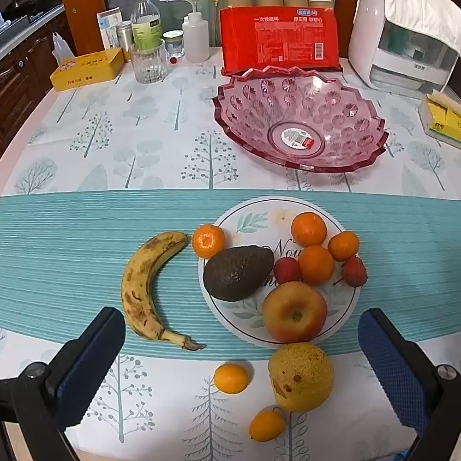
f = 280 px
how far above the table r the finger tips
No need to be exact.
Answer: About 7 inches
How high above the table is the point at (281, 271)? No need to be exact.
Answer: About 1 inch
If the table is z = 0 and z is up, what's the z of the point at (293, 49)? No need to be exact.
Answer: About 3 inches
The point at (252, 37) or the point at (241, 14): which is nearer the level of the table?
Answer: The point at (252, 37)
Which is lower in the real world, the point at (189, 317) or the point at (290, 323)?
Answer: The point at (189, 317)
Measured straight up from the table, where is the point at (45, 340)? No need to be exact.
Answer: About 0 inches
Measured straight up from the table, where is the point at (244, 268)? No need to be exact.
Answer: About 2 inches
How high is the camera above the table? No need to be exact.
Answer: About 13 inches
